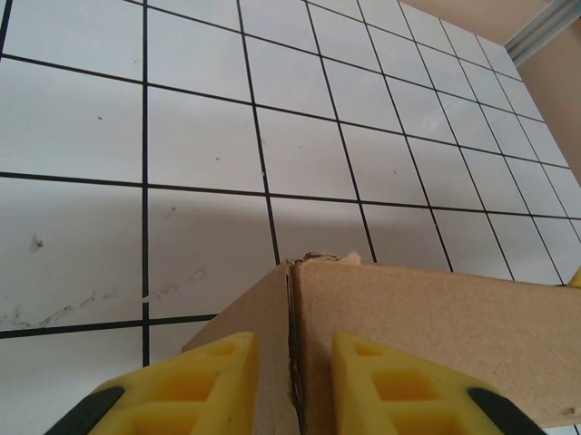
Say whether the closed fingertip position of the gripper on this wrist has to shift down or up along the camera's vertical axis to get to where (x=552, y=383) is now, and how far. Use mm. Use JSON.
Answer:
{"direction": "down", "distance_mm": 26}

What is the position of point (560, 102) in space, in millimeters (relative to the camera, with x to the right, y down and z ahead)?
(531, -229, 695)

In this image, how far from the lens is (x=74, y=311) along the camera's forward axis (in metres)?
0.213

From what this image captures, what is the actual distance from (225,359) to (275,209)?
0.776ft

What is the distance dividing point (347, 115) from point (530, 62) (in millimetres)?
598

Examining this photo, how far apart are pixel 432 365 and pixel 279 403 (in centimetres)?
4.6

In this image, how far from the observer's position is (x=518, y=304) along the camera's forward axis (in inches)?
5.67

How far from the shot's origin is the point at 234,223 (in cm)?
28.6

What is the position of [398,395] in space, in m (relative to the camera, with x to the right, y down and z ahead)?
(0.022, 0.036, 0.073)

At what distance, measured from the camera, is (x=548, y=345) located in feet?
0.457

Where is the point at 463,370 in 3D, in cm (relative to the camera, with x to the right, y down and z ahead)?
(5.6, 4.9, 11.5)

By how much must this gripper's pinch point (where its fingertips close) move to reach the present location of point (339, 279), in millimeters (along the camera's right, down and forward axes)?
(14, -16, 17)

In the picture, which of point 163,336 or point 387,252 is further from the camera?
point 387,252

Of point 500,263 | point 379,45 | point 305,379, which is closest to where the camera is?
point 305,379

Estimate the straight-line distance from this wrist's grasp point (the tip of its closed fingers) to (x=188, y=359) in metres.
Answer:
0.029

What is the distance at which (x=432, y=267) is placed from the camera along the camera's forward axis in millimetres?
363

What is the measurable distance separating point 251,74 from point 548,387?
1.127ft

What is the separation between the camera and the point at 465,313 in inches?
5.04

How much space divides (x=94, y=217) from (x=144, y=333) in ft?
0.279

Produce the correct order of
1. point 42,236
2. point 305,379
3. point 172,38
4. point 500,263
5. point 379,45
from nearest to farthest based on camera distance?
1. point 305,379
2. point 42,236
3. point 172,38
4. point 500,263
5. point 379,45

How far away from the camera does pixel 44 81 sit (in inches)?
10.46

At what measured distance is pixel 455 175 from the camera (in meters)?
0.452

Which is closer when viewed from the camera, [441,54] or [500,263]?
[500,263]

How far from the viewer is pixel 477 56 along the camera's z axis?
0.649m

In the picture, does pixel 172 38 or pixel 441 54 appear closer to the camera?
pixel 172 38

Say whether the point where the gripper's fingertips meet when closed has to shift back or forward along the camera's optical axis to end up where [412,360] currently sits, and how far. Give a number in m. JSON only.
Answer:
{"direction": "back", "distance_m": 0.019}

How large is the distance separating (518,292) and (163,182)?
0.775ft
